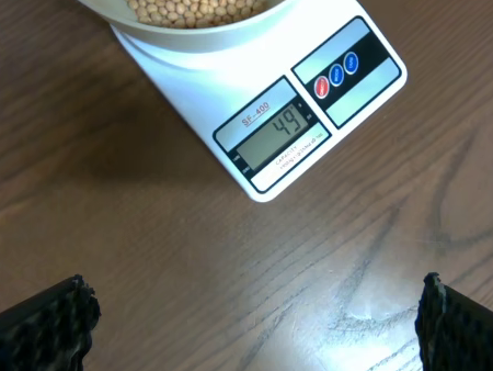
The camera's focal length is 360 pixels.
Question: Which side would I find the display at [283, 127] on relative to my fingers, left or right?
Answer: right

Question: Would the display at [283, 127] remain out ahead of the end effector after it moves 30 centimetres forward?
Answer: no

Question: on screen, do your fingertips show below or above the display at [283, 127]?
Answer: below

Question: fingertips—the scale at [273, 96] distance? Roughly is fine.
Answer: 18 centimetres

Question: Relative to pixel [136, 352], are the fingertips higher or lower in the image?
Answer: higher

